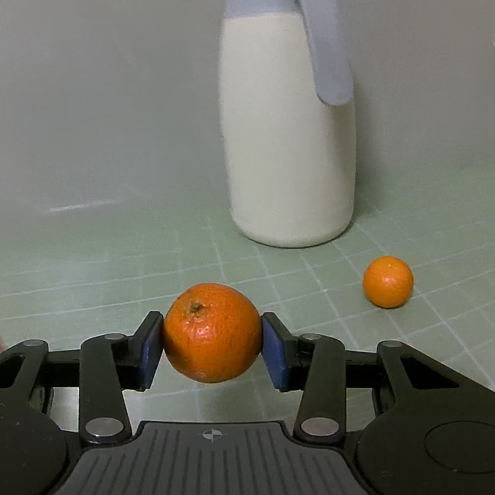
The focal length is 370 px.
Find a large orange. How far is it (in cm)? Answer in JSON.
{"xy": [211, 324], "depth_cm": 12.9}
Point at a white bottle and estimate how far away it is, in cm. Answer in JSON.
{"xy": [285, 80], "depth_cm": 26.5}
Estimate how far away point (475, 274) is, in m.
0.263
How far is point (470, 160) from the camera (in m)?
0.462
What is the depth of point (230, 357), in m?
0.127
